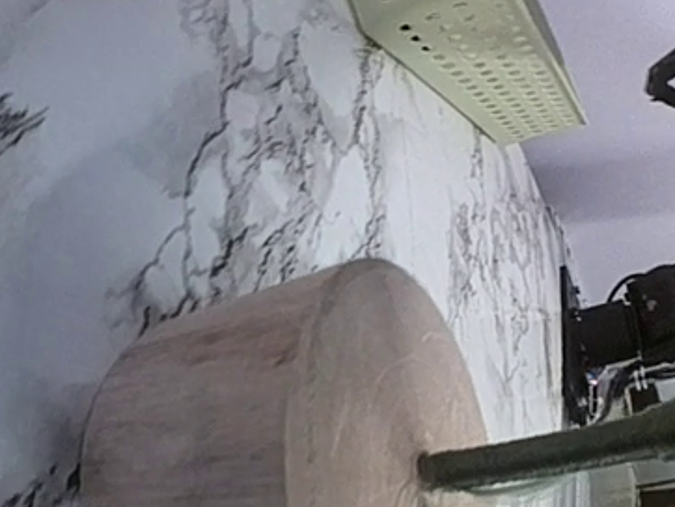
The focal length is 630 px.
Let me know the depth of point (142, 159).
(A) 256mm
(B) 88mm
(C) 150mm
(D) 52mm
C

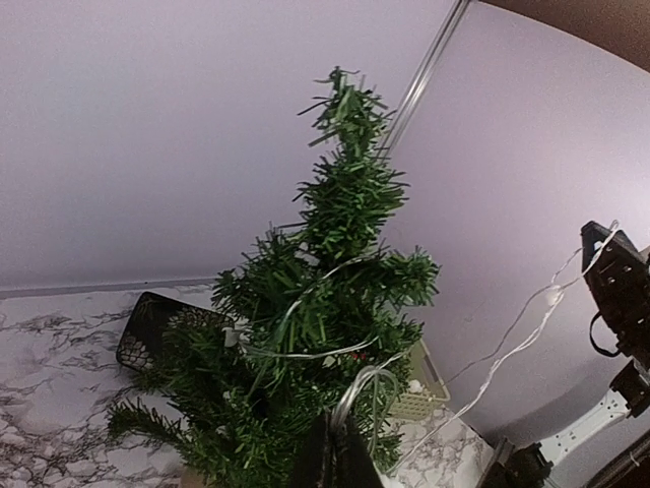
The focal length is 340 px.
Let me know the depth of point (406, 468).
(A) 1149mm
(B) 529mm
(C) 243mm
B

